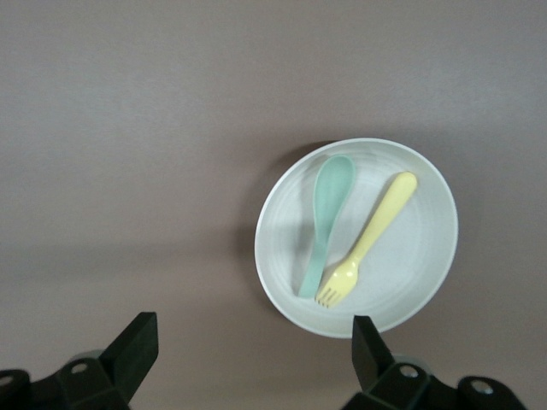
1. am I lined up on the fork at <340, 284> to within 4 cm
No
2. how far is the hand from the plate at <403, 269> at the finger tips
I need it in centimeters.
Estimated at 23.7 cm.
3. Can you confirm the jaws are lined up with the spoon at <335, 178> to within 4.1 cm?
No
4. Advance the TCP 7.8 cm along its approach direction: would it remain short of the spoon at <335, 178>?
Yes
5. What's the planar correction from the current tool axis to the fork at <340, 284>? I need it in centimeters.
To line the gripper up with the fork at <340, 284> in its own frame, it should move 7.5 cm to the right and 2.9 cm down.
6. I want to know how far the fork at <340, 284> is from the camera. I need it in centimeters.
It's roughly 33.5 cm from the lens.
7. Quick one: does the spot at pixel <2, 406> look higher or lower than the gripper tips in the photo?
In the photo, the spot at pixel <2, 406> appears lower than the gripper tips.
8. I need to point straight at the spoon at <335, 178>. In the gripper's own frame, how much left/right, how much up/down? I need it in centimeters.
It's 6.4 cm to the right and 7.7 cm up.
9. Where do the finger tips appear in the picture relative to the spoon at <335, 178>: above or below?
The finger tips appear below the spoon at <335, 178> in the picture.
